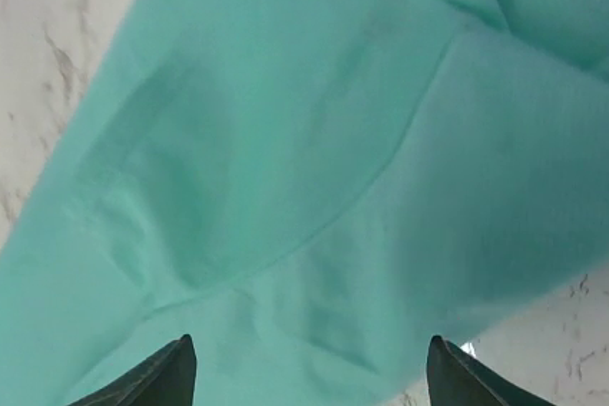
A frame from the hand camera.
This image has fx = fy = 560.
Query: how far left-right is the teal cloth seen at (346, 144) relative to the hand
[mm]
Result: 14 mm to the right
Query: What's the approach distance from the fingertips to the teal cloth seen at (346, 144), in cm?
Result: 9.4 cm
